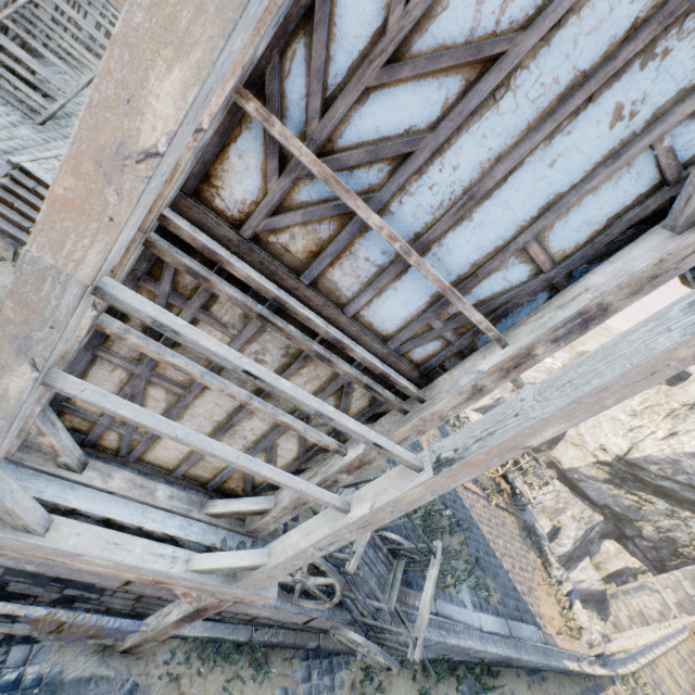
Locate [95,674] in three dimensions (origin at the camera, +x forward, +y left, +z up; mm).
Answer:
(5148, 3741, -4851)

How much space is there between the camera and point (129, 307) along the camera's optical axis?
1.73m

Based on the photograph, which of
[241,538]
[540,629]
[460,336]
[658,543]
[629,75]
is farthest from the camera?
[658,543]

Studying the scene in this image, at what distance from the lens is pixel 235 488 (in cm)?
441

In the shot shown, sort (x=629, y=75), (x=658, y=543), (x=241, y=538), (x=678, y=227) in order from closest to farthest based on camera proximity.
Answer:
(x=629, y=75) → (x=678, y=227) → (x=241, y=538) → (x=658, y=543)

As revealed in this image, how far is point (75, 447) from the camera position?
3430 millimetres

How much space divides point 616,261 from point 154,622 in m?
6.83

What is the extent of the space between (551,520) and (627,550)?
566 cm

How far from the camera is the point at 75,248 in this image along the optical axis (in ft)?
4.71

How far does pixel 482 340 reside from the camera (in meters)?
3.12

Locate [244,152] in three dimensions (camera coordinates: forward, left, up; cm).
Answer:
(211, 62, 118)

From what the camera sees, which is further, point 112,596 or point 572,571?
point 572,571

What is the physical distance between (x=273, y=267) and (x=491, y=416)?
1.95m

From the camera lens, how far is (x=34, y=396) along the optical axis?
6.96 ft

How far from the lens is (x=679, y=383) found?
29469mm

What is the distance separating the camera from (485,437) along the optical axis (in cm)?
253

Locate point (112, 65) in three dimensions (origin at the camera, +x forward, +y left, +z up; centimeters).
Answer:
(109, 74, 88)

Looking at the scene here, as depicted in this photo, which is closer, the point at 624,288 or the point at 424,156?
the point at 424,156

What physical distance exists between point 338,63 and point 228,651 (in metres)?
8.24

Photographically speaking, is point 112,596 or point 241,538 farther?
point 112,596

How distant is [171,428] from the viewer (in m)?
2.38

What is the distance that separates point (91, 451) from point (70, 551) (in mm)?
973

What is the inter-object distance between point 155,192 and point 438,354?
2.47 meters
